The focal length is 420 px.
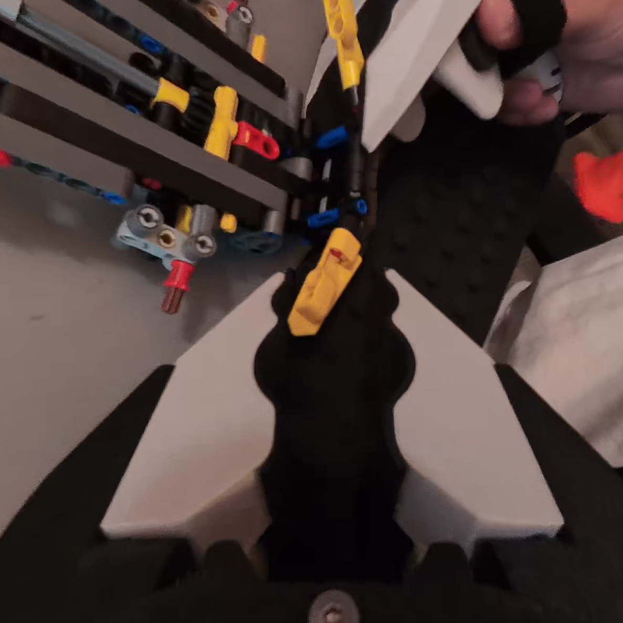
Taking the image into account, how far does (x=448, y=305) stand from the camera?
0.20m

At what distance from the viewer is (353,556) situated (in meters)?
0.14

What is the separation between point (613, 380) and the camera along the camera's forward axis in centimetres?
18.0

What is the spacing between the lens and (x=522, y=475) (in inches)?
2.66

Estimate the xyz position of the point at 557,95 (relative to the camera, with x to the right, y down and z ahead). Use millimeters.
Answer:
(134, -116, 223)

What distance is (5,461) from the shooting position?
0.390ft

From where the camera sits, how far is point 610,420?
6.60 inches

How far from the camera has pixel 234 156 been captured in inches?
5.34

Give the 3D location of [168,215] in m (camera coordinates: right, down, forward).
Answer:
(-0.042, -0.029, 0.133)

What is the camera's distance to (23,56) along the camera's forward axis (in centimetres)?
10.1

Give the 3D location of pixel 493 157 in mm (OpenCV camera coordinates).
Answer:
(109, -90, 245)

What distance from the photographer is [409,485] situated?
0.07 meters

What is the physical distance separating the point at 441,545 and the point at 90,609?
0.153 feet
